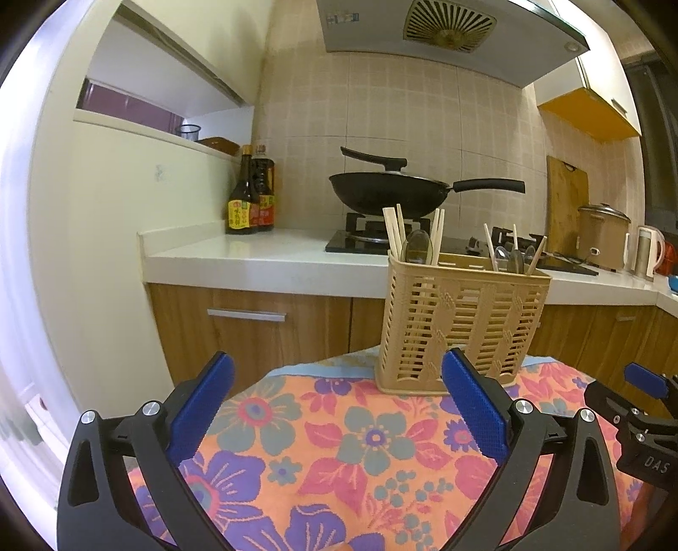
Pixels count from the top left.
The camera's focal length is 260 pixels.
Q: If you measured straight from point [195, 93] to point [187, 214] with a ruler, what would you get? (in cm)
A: ~50.0 cm
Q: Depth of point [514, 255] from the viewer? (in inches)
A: ~9.6 in
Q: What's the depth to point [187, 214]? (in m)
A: ~0.547 m
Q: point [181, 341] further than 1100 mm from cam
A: No
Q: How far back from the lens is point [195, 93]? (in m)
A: ~0.619 m
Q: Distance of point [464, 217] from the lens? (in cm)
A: ~92.2 cm
